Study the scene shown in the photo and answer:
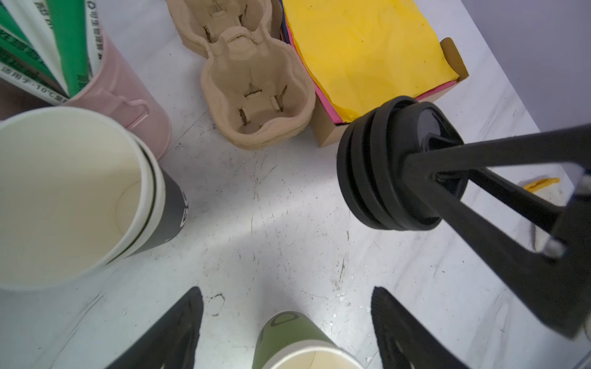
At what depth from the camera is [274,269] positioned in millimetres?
234

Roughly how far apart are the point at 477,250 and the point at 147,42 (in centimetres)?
37.1

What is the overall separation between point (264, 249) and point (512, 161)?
8.29 inches

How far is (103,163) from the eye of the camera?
15.4 cm

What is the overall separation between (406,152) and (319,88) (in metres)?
0.142

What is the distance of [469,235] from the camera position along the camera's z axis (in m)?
0.092

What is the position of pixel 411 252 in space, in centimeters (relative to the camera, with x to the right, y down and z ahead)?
(15.4, 8.5, 26.5)

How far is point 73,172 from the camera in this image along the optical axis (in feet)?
0.472

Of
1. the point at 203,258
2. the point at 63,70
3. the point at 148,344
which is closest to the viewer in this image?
the point at 148,344

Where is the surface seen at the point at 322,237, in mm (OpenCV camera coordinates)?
(38, 63, 251)

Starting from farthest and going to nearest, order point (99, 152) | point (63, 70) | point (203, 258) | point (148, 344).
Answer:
point (203, 258), point (99, 152), point (63, 70), point (148, 344)

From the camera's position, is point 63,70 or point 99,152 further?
point 99,152

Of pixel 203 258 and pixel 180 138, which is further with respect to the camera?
pixel 180 138

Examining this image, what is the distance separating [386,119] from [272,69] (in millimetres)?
161

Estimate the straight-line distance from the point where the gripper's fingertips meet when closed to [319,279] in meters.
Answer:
0.158

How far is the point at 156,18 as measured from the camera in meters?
0.274

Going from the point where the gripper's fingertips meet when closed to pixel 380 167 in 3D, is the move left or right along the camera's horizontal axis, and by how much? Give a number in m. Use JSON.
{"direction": "right", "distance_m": 0.053}

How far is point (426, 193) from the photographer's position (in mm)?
110

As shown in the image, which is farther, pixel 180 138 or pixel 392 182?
pixel 180 138

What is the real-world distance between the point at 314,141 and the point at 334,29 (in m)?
0.131

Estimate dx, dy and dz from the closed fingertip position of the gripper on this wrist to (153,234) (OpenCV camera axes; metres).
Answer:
(-0.094, -0.017, 0.047)

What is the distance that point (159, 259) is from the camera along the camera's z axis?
0.218 metres

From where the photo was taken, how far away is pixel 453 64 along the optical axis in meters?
0.281

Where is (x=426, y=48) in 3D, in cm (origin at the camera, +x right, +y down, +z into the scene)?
(18.5, -17.0, 28.1)

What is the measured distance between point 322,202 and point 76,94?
232 millimetres

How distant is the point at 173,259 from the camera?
22.0cm

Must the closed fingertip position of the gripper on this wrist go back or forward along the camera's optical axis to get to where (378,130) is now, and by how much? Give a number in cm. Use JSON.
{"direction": "forward", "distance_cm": 3.3}
